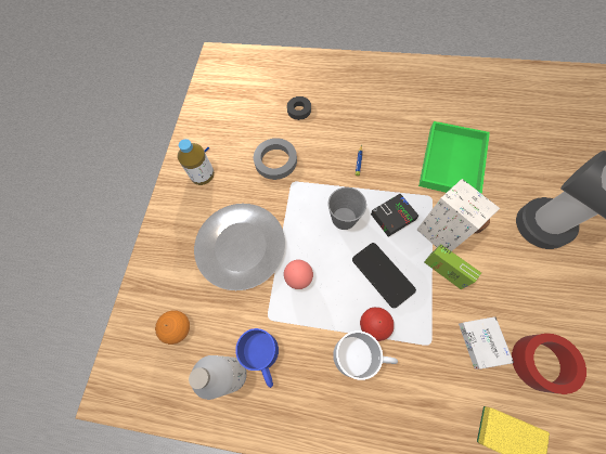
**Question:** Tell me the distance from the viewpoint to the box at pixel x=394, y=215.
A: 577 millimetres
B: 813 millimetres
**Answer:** B

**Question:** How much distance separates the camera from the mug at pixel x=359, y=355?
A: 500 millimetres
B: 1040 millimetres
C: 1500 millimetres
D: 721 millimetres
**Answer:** D

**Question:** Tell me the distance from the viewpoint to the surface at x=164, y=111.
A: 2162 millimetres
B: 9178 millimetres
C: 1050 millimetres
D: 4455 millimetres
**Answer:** A

